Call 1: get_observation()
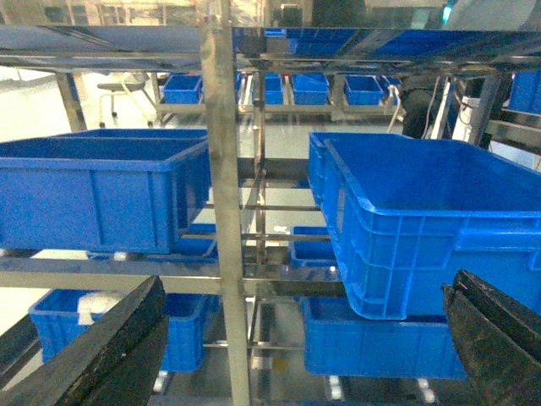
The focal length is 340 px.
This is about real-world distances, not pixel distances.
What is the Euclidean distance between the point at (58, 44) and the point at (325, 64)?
0.526m
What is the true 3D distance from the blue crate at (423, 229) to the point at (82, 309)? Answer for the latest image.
0.808m
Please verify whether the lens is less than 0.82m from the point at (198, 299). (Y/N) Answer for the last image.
N
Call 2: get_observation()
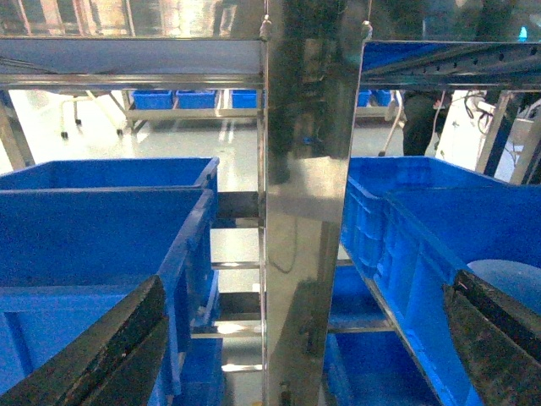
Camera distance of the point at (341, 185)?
0.159m
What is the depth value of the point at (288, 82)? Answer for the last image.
0.133m
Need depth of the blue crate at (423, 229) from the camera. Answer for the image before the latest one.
0.400m
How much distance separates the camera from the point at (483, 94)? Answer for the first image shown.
1.091m
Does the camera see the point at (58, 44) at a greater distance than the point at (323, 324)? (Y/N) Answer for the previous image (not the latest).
N
